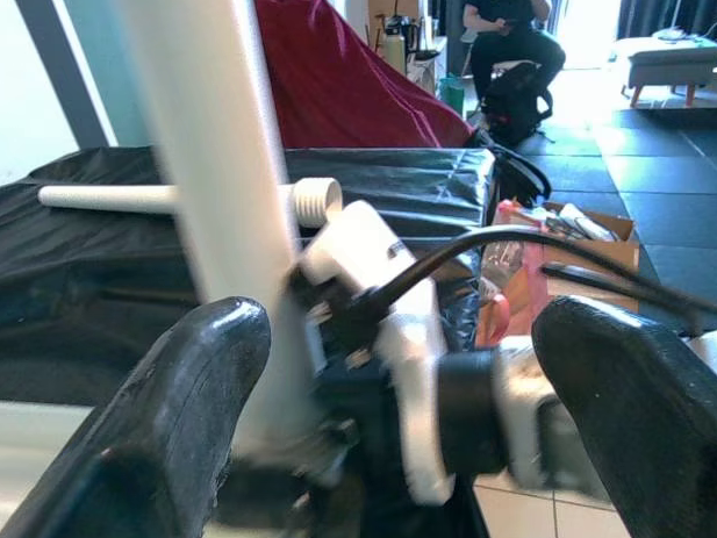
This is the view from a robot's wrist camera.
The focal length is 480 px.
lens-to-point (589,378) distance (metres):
0.083
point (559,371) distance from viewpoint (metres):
0.094
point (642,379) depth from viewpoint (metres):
0.068
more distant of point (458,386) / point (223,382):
point (458,386)
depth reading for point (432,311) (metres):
0.199
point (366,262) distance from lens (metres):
0.191
